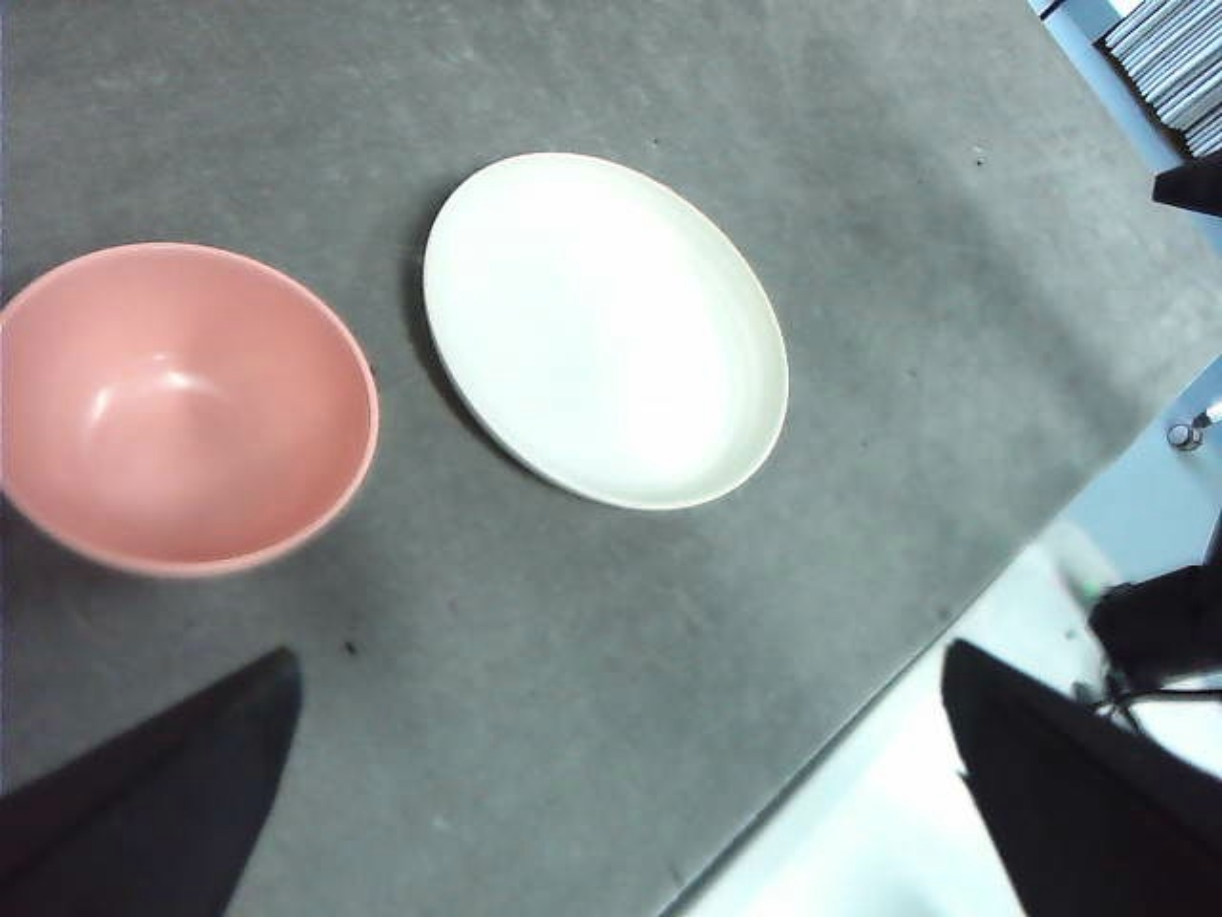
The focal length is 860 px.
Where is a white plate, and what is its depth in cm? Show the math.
Pixel: (608, 335)
Edges: (460, 186), (748, 474)
Apparent size = √((748 - 460)² + (474 - 186)²) = 407 px
True size ≈ 20.2 cm
Depth = focal length × true size / apparent size = 860 × 20.2 / 407 = 42.7 cm
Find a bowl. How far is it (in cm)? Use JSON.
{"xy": [188, 400], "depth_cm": 34.0}
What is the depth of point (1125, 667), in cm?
51.1
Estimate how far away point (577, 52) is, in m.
0.540
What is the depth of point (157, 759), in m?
0.091
